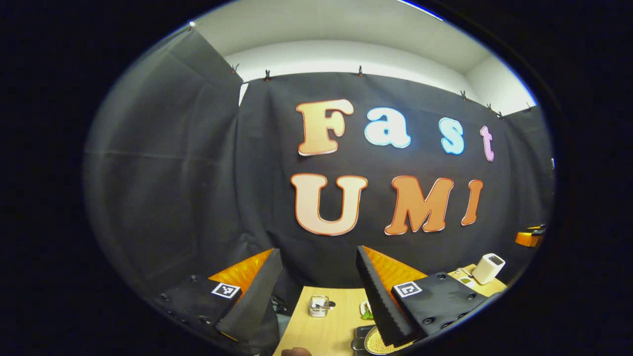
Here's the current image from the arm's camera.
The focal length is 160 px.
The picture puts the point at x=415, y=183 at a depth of 56.2 centimetres.
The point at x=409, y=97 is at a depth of 50.6 centimetres.
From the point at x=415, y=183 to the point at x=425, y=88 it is 52.9 centimetres.
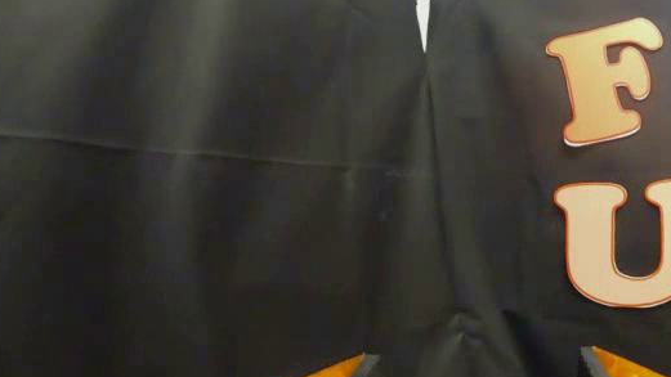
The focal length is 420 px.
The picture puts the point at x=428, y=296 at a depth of 93.6 centimetres.
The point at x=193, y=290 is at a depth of 50.9 centimetres.
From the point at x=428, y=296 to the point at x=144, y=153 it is 72.7 centimetres.
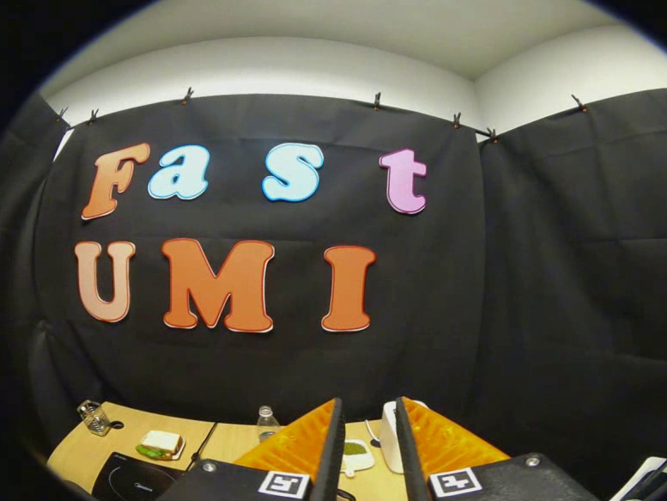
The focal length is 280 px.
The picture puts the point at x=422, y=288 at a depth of 92.4 centimetres.
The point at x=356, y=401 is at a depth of 82.2 centimetres.
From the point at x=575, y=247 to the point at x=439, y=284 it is 51.4 centimetres.
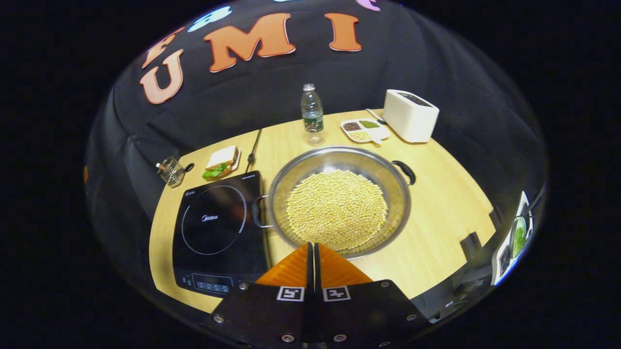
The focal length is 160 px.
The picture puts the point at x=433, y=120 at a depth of 35.9 centimetres.
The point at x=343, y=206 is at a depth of 30.9 centimetres.
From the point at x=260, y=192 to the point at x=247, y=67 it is 57.2 centimetres.
